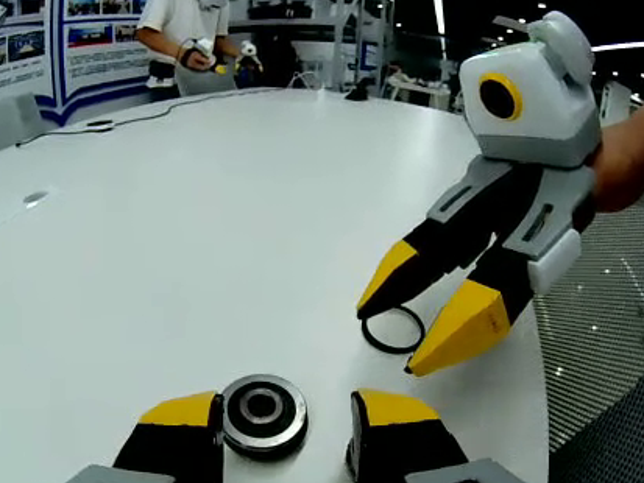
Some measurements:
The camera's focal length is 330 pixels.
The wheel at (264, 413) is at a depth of 13 centimeters.
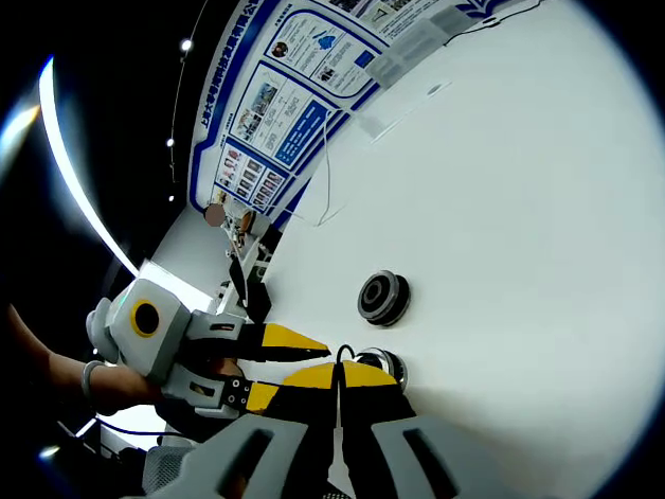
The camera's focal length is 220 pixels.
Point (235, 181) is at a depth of 318 centimeters.
